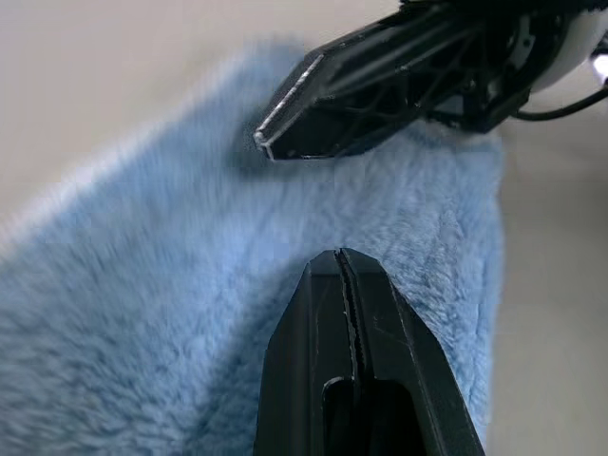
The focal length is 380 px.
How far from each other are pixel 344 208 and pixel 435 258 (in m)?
0.030

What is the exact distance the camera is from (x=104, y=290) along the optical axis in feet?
0.266

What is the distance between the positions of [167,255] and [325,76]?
0.059m

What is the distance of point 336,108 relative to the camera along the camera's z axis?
9.6 cm

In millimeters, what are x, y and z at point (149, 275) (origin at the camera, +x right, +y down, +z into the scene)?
(-35, 10, 86)

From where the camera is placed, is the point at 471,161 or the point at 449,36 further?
the point at 471,161

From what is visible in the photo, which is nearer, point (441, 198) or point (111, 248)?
point (111, 248)

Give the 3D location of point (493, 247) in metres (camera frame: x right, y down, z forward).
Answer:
(0.061, 0.005, 0.119)

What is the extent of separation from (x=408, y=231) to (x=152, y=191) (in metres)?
0.073

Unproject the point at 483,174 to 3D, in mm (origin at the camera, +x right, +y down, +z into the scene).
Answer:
(67, -21, 139)

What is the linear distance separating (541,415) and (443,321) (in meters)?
0.043

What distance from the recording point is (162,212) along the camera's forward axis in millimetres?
99

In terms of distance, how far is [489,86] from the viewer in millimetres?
124

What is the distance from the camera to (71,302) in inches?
3.07

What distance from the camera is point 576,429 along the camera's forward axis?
0.104 meters

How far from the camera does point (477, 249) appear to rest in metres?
0.113

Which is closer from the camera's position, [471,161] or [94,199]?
[94,199]

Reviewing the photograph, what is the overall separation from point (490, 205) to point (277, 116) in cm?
8.3

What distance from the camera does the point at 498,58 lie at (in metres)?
0.119

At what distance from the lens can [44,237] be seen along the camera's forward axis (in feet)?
0.283

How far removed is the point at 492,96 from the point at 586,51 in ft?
0.111
